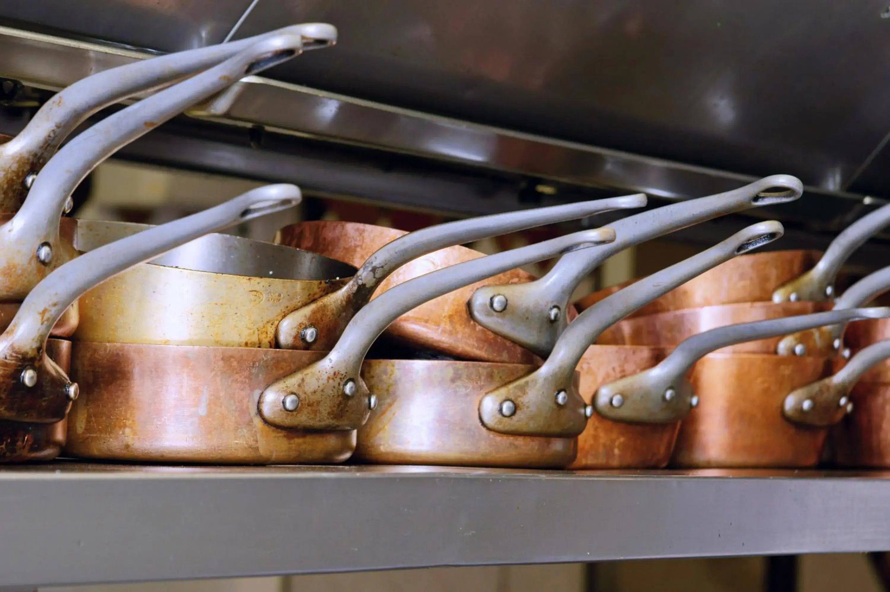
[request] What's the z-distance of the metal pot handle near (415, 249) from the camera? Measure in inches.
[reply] ~30.8 in.
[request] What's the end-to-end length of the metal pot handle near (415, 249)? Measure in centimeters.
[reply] ~21.6 cm.
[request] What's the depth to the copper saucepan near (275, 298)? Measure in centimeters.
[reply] ~77.2 cm.
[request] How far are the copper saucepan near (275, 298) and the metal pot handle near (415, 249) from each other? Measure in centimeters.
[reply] ~8.1 cm.
